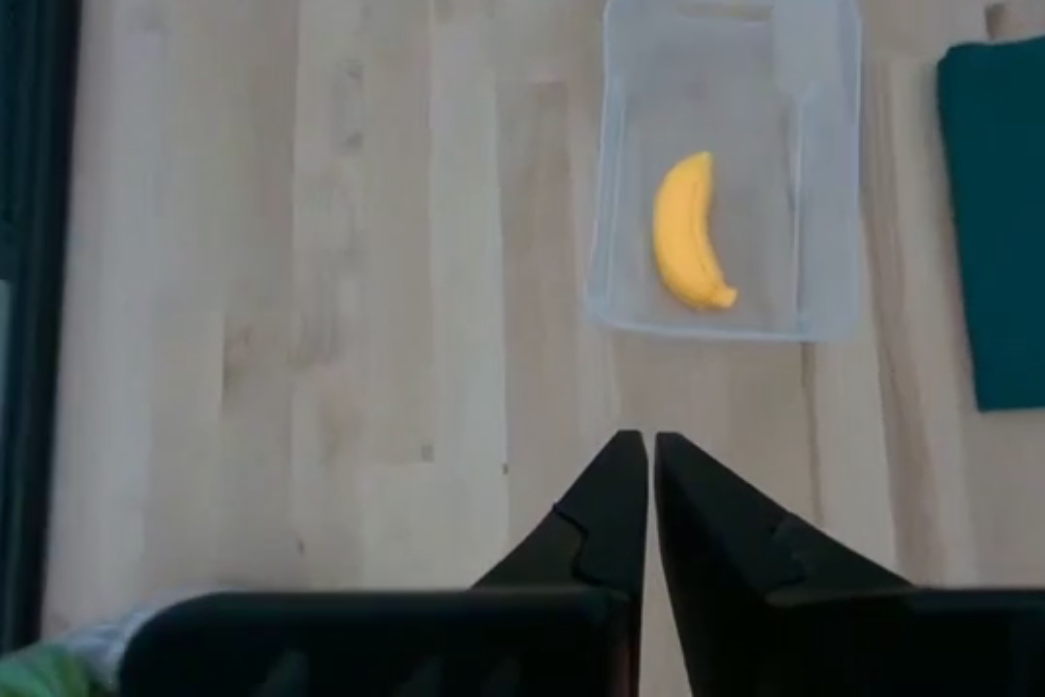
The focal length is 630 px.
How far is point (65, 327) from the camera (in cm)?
41.1
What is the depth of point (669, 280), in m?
0.377
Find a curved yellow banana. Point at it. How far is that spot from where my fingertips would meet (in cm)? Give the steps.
Where the fingertips would meet: pixel (653, 465), depth ~ 11.0 cm
Curved yellow banana: pixel (692, 274), depth ~ 36.6 cm
Ahead = object depth - fingertip depth = 36.6 - 11.0 = 25.6 cm
Right of the fingertips ~ 4.6 cm
Down from the fingertips ~ -6.6 cm
Straight-line distance = sqrt(ahead**2 + right**2 + down**2) = sqrt(25.6**2 + 4.6**2 + (-6.6)**2) = 26.8 cm
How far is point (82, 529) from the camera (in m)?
0.391
